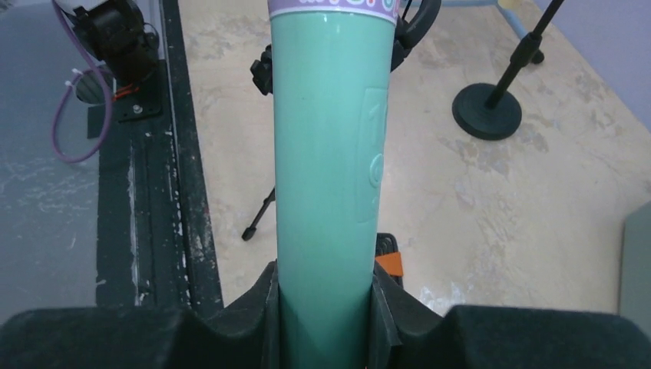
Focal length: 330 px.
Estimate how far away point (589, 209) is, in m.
0.474
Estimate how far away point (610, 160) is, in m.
0.510
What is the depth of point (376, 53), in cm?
8.7
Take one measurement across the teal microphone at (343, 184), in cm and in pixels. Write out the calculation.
True size ~ 3.0 cm
Opposite edges: (276, 184), (380, 184)
Apparent size = 380 - 276 = 104 px
